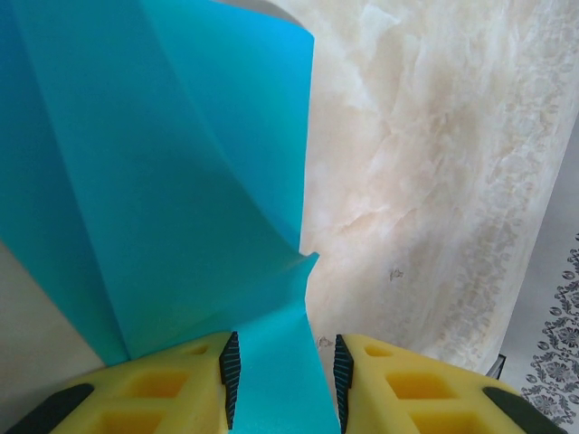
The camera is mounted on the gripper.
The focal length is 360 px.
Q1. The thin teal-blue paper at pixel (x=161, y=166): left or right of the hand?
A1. left

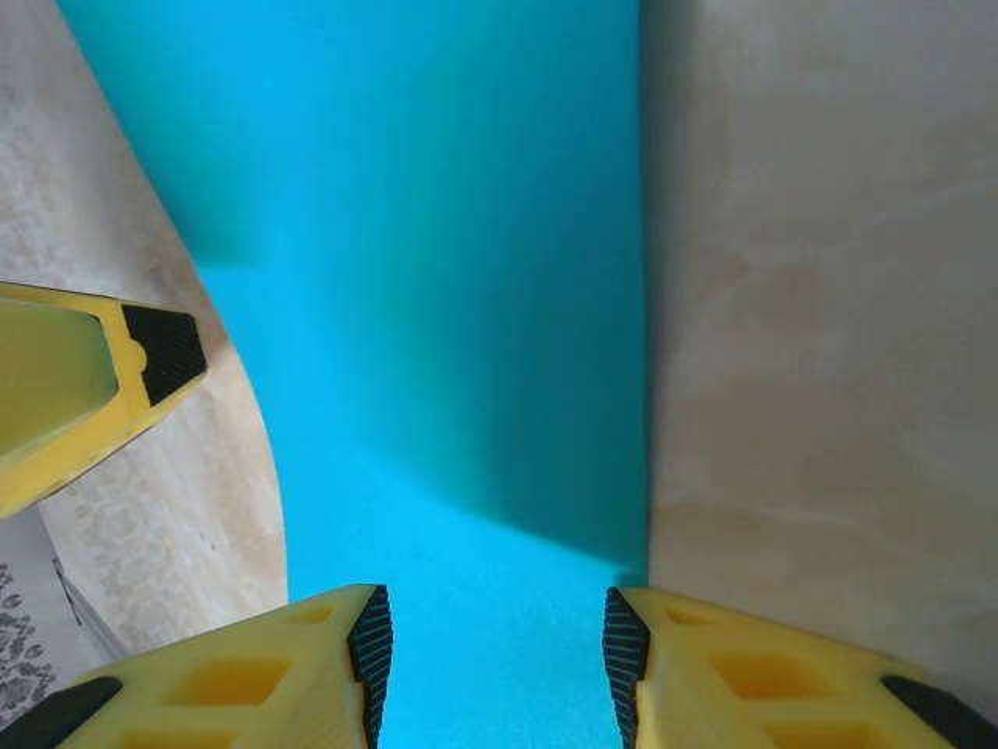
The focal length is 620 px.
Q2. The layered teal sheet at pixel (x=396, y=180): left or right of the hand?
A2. left

